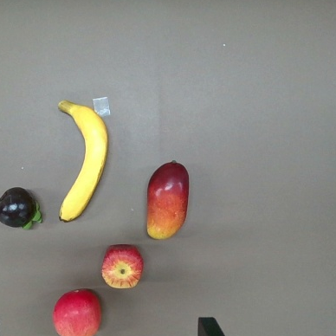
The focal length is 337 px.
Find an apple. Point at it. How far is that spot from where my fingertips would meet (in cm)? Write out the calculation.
Where the fingertips would meet: at (101, 326), depth: about 16.4 cm
Apple: at (123, 267), depth: about 50.3 cm
Forward = object depth - fingertip depth = 50.3 - 16.4 = 33.9 cm
Right of the fingertips: about 1.2 cm
Down from the fingertips: about 3.9 cm
Straight-line distance = sqrt(forward^2 + right^2 + down^2) = sqrt(33.9^2 + 1.2^2 + 3.9^2) = 34.1 cm
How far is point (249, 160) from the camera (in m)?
0.541
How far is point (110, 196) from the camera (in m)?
0.554
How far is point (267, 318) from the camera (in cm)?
57.1
